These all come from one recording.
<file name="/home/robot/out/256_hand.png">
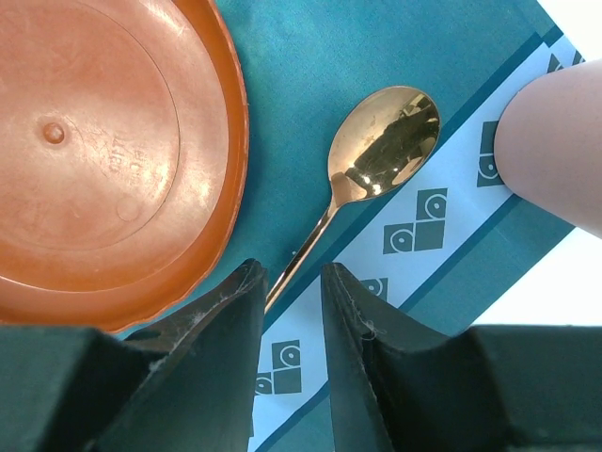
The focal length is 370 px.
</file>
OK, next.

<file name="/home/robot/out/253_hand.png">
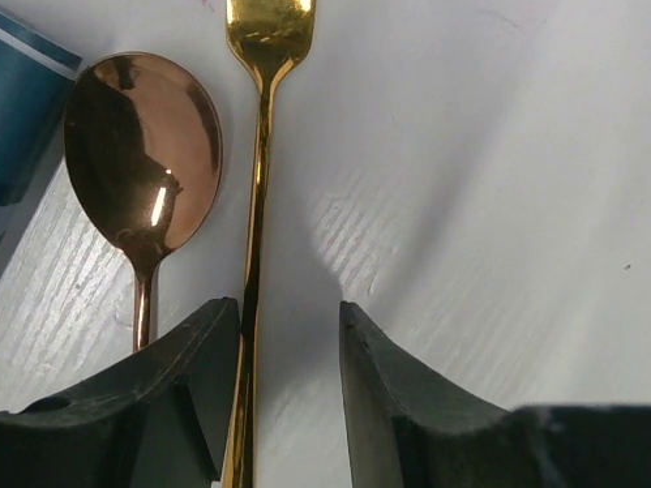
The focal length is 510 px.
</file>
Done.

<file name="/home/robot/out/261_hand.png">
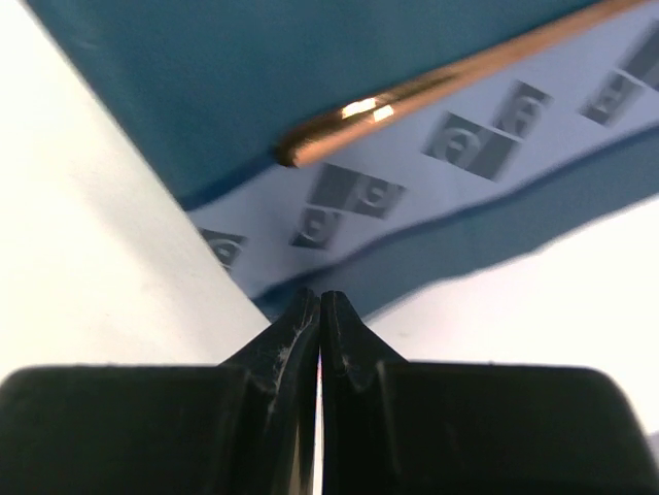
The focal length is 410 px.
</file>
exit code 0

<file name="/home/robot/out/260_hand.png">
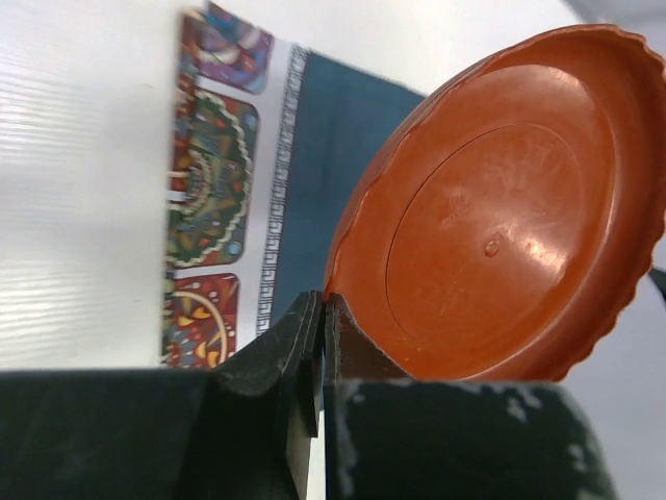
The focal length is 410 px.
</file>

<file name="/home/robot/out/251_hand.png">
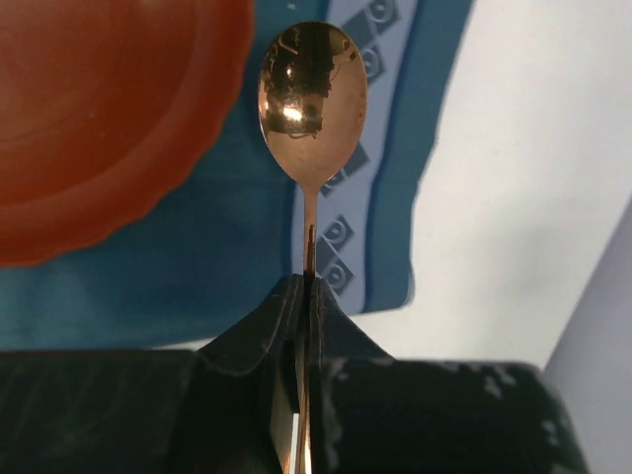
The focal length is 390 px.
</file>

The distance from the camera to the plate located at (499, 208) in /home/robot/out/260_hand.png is 17.7 cm.
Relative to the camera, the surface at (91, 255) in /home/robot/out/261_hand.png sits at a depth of 13.8 cm.
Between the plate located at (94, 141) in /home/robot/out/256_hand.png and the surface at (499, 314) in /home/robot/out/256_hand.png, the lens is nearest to the plate located at (94, 141) in /home/robot/out/256_hand.png.
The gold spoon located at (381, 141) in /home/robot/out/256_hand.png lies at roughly 15.3 cm from the camera.
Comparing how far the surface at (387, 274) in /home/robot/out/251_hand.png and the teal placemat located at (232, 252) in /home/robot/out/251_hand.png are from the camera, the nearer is the teal placemat located at (232, 252) in /home/robot/out/251_hand.png.
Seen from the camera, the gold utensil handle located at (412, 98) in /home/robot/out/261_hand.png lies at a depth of 11.8 cm.
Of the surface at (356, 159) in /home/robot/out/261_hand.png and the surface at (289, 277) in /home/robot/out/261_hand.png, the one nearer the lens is the surface at (356, 159) in /home/robot/out/261_hand.png.
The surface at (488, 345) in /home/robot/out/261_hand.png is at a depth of 22.8 cm.
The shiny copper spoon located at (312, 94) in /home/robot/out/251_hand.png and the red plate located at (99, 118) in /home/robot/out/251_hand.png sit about 7.3 cm from each other.
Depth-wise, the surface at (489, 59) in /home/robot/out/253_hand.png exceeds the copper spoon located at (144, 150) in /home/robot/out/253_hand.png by 2.4 cm.
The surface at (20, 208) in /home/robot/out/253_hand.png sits 13.2 cm from the camera.
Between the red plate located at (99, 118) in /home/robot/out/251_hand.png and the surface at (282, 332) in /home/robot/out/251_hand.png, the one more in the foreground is the surface at (282, 332) in /home/robot/out/251_hand.png.
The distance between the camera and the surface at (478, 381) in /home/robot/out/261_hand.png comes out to 3.2 cm.
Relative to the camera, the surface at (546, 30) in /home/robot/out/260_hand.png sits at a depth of 53.0 cm.
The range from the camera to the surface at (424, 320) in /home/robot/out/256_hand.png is 19.6 cm.
